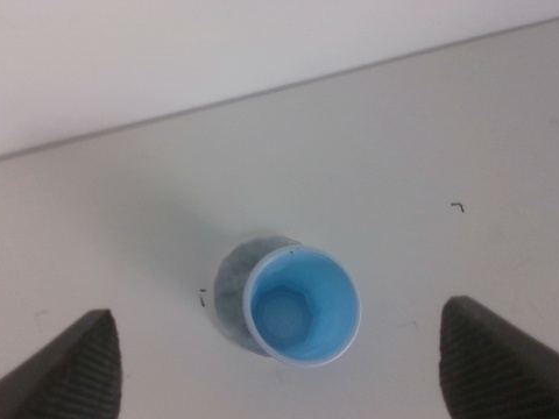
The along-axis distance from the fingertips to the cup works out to 242 mm.
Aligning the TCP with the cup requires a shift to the right.
